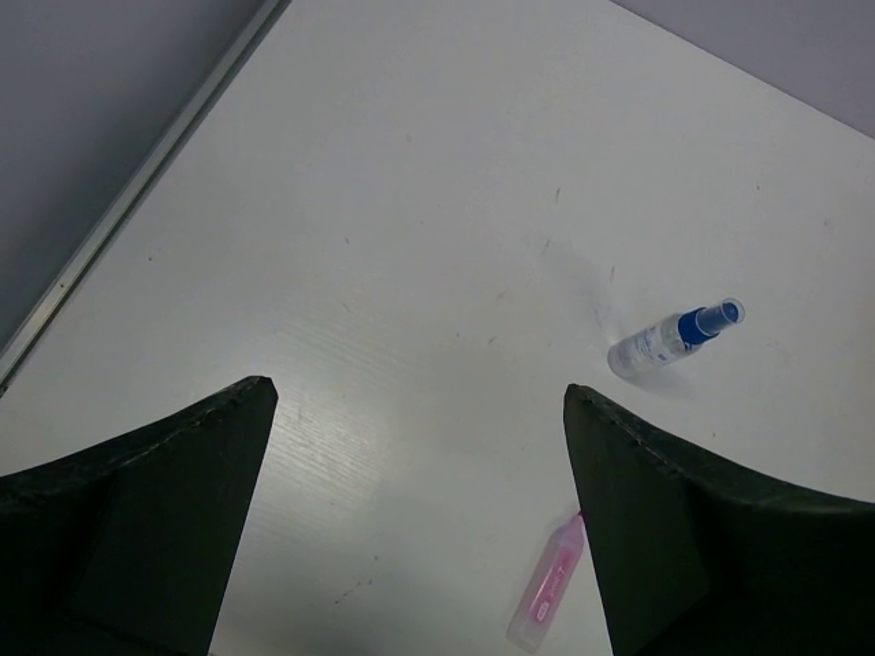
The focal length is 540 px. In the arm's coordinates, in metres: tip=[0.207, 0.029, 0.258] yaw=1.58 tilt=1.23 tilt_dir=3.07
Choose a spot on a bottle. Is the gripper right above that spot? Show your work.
Bottle: pixel (678, 335)
Spot straight below the gripper: (351, 469)
Offset right in the picture ~ 0.208 m
Offset up in the picture ~ 0.086 m
Picture right, in the arm's axes = (cos(yaw), sin(yaw)) = (cos(1.58), sin(1.58)) = (-0.009, 1.000)
Picture up, in the arm's axes = (-sin(yaw), cos(yaw)) = (-1.000, -0.009)
Move = offset right * picture right + offset up * picture up = 0.208 * (-0.009, 1.000) + 0.086 * (-1.000, -0.009) = (-0.088, 0.207) m
Target = tip + move = (0.207, 0.029) + (-0.088, 0.207) = (0.119, 0.236) m
Length of the move = sqrt((-0.088)**2 + 0.207**2) = 0.225 m
Lined up (within 0.02 m)? 0.225 >= 0.02, so no
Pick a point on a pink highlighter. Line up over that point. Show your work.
Pink highlighter: pixel (533, 618)
Spot straight below the gripper: (351, 469)
Offset right in the picture ~ 0.132 m
Offset up in the picture ~ -0.099 m
Picture right, in the arm's axes = (cos(yaw), sin(yaw)) = (cos(1.58), sin(1.58)) = (-0.009, 1.000)
Picture up, in the arm's axes = (-sin(yaw), cos(yaw)) = (-1.000, -0.009)
Move = offset right * picture right + offset up * picture up = 0.132 * (-0.009, 1.000) + (-0.099) * (-1.000, -0.009) = (0.098, 0.133) m
Target = tip + move = (0.207, 0.029) + (0.098, 0.133) = (0.305, 0.162) m
Length of the move = sqrt(0.098**2 + 0.133**2) = 0.165 m
Lined up before the move (within 0.02 m)? 0.165 >= 0.02, so no
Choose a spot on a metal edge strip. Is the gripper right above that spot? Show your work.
Metal edge strip: pixel (196, 110)
Spot straight below the gripper: (351, 469)
Offset right in the picture ~ -0.147 m
Offset up in the picture ~ 0.289 m
Picture right, in the arm's axes = (cos(yaw), sin(yaw)) = (cos(1.58), sin(1.58)) = (-0.009, 1.000)
Picture up, in the arm's axes = (-sin(yaw), cos(yaw)) = (-1.000, -0.009)
Move = offset right * picture right + offset up * picture up = -0.147 * (-0.009, 1.000) + 0.289 * (-1.000, -0.009) = (-0.288, -0.150) m
Target = tip + move = (0.207, 0.029) + (-0.288, -0.150) = (-0.081, -0.121) m
Length of the move = sqrt((-0.288)**2 + (-0.150)**2) = 0.325 m
Lined up (within 0.02 m)? 0.325 >= 0.02, so no
